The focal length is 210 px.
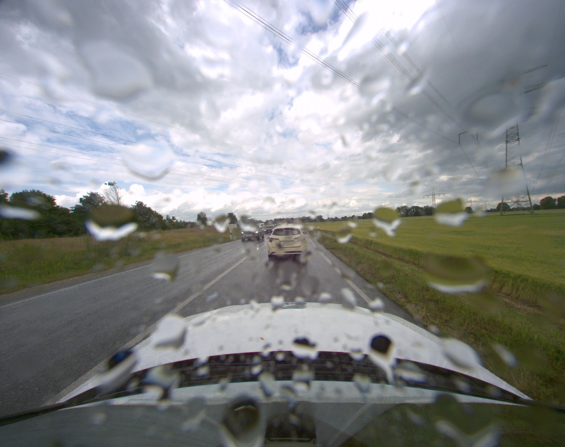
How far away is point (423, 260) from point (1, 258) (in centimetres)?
1219

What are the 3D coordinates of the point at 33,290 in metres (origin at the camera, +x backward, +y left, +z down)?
(-2.85, 3.41, 0.90)

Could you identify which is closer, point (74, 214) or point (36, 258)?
point (36, 258)

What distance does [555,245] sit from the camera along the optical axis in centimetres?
1175

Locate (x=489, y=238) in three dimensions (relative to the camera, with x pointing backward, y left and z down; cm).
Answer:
(-1642, -1574, 128)

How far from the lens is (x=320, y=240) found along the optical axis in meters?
16.9

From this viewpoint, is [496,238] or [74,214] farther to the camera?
[74,214]

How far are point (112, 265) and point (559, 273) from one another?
15.4m

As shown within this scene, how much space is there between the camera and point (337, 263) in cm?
769

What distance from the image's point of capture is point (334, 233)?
30.6 metres

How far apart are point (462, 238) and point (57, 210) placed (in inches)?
3056

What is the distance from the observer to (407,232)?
88.6 ft

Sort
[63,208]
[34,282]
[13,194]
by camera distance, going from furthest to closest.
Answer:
[63,208] > [13,194] > [34,282]

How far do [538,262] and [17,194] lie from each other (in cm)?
7894

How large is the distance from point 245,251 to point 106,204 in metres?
79.7

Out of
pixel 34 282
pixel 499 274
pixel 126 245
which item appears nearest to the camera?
pixel 34 282

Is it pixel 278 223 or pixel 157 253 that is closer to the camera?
pixel 278 223

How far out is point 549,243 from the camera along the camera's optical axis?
509 inches

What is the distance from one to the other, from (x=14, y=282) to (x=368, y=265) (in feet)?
24.2

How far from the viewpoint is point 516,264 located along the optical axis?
733cm

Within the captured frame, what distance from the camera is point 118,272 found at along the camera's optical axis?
286 inches

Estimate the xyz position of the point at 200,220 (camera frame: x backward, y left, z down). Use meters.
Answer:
(-65.88, 26.78, -0.54)

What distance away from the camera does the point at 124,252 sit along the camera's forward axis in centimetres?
1238
